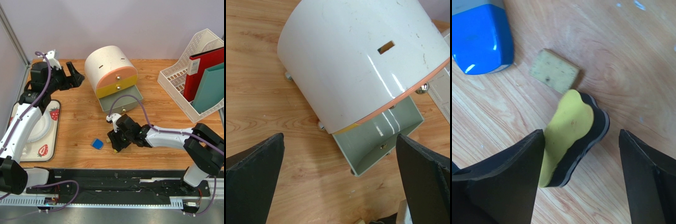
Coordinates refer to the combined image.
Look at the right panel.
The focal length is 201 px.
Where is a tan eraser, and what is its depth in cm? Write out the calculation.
Pixel: (554, 72)
Opposite edges: (534, 59), (574, 83)
Apparent span = sqrt((574 - 534)^2 + (83 - 59)^2) = 47 px
Physical span ≈ 3.3 cm
Depth = focal length * physical span / apparent span = 201 * 3.3 / 47 = 14.1 cm
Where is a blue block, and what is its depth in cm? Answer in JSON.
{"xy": [476, 35], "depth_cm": 13.7}
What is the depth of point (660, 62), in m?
0.138
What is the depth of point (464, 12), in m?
0.134
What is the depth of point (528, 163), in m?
0.106
